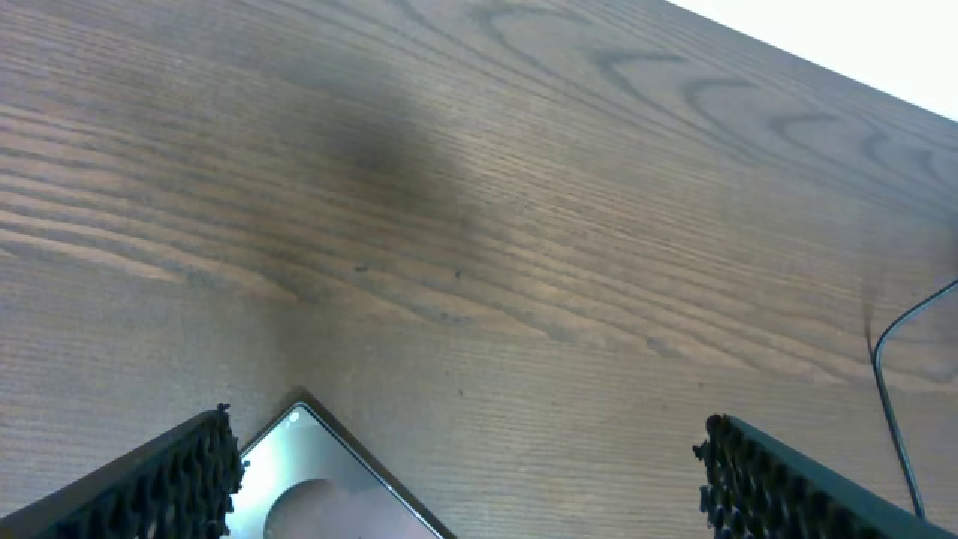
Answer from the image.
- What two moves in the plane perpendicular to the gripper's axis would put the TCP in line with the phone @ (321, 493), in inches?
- 3.3 in left / 5.7 in down
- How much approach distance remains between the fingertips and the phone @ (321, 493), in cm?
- about 10.5 cm
